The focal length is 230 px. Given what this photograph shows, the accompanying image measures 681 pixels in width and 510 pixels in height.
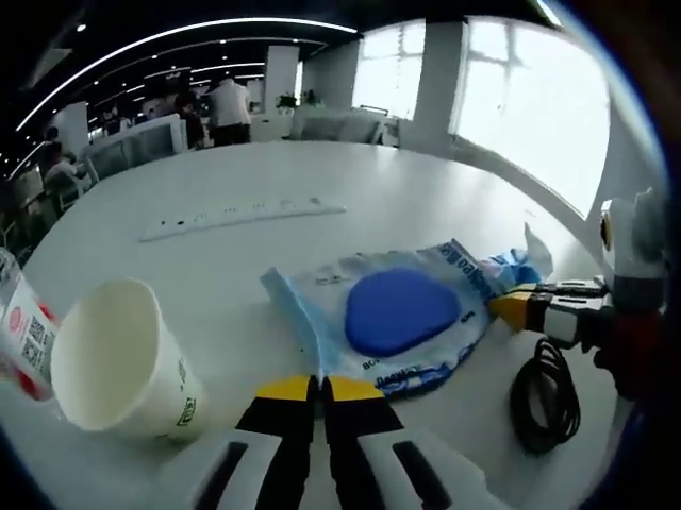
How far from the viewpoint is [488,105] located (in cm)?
133.5

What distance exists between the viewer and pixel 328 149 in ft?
1.758

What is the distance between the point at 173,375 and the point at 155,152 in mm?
947

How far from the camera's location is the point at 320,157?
1.555 feet

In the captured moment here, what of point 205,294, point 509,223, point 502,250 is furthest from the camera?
point 509,223

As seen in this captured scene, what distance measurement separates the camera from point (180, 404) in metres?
0.077

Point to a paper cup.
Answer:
(122, 356)

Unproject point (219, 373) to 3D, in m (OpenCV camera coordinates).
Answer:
(-0.078, 0.073, 0.132)

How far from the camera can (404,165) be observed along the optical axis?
48.5cm

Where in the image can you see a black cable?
(545, 395)

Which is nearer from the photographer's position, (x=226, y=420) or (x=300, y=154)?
(x=226, y=420)

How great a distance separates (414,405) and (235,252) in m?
0.215

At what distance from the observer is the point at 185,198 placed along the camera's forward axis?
1.054 ft

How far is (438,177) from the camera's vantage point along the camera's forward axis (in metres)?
0.446

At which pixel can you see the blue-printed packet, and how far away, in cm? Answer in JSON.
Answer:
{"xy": [388, 319], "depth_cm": 15.9}

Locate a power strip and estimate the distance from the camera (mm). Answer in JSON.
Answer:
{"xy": [243, 213], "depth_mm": 281}

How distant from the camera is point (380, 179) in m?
0.393

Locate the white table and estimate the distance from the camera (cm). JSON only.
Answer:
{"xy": [351, 197], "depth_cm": 32.6}

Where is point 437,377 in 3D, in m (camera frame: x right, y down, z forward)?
(0.073, 0.075, 0.129)

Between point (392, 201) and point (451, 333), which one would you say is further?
point (392, 201)

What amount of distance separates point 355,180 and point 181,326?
34.7 cm

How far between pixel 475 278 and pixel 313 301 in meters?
0.158
